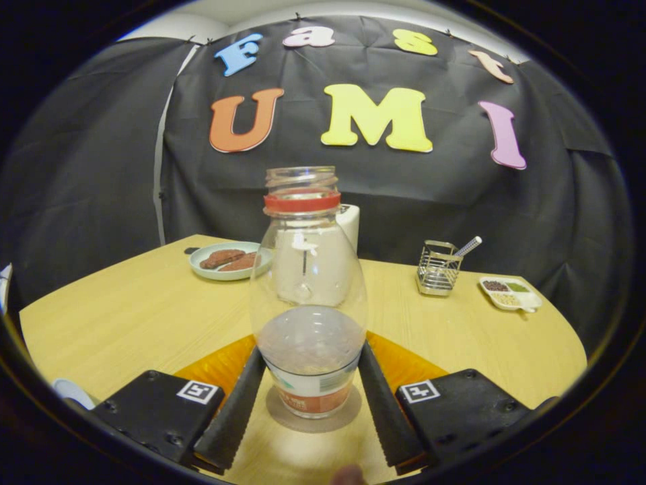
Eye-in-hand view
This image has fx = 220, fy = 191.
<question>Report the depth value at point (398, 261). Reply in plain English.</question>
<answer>64.5 cm from the camera.</answer>
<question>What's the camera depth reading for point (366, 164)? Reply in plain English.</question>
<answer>Its depth is about 61.3 cm.</answer>
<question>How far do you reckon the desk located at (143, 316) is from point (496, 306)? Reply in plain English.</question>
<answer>About 63.6 cm, straight-line.</answer>
